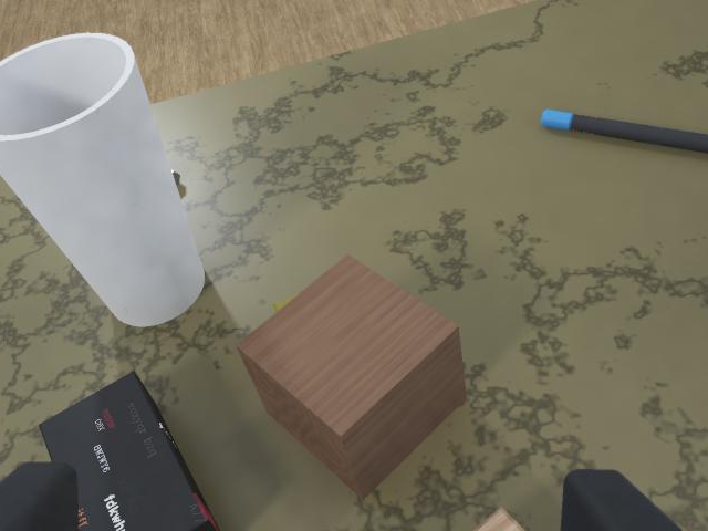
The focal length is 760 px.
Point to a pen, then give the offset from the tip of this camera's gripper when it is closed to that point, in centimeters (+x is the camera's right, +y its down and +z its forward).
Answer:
[673, 138], offset (14.9, -9.9, 22.6)

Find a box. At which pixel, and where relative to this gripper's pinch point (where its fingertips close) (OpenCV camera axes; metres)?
(126, 462), offset (-0.073, 0.026, 0.137)

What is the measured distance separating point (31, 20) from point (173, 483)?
8.573 feet

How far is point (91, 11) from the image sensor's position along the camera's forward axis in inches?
96.86

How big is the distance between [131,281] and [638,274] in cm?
20.5

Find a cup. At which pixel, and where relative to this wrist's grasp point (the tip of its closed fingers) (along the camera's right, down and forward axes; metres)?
(91,169), offset (-0.086, -0.075, 0.140)

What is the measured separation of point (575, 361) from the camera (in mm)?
286

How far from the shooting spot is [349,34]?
2.083m

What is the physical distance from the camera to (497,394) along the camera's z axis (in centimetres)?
28.2

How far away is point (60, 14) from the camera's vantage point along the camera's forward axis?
248.4 centimetres

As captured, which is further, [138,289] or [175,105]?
[175,105]

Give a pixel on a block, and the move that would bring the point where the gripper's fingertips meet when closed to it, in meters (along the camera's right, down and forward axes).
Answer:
(356,372), offset (0.006, -0.007, 0.123)

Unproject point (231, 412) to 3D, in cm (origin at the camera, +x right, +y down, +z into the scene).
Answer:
(-4.8, 5.7, 29.6)

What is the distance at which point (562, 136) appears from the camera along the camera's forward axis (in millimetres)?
373

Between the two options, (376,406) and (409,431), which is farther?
(409,431)

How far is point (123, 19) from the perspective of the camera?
2383 millimetres

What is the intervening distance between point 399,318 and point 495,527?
7.2cm

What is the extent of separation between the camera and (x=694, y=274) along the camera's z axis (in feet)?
0.997

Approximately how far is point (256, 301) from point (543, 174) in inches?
5.72

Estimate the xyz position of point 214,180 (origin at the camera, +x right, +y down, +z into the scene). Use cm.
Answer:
(-7.3, -4.4, 39.6)
